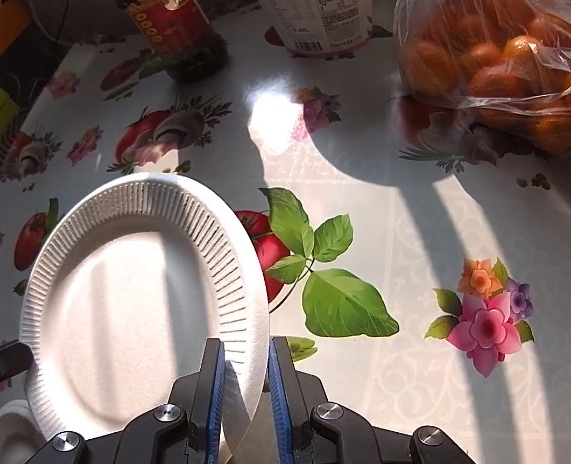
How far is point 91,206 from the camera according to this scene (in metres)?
0.180

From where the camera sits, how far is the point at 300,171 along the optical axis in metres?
0.206

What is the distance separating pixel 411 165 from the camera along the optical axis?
0.187 metres

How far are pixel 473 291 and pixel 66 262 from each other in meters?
0.238

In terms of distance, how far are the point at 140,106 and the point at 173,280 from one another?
242mm

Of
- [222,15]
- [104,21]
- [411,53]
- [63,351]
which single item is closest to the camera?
[63,351]

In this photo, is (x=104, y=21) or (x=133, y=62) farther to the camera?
(x=104, y=21)

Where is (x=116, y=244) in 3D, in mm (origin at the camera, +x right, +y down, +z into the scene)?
(-97, 6, 174)

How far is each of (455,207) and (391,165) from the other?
0.046m

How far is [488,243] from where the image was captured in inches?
6.04

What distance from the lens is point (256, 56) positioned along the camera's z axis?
0.937 feet

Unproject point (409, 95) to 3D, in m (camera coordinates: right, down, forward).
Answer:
(0.091, -0.099, 0.213)

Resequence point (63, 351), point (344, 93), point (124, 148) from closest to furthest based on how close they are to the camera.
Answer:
point (63, 351) → point (344, 93) → point (124, 148)

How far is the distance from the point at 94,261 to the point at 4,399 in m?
0.199

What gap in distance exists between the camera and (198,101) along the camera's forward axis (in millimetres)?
276

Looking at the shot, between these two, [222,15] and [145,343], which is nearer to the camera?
[145,343]

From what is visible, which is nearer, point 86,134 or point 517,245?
point 517,245

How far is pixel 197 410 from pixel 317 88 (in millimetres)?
234

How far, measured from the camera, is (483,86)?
164 mm

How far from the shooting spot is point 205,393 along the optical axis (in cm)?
8.2

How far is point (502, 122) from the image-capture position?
16.8 centimetres

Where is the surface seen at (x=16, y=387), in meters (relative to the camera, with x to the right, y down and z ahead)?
(-0.235, 0.134, 0.195)

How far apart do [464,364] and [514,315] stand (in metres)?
0.037
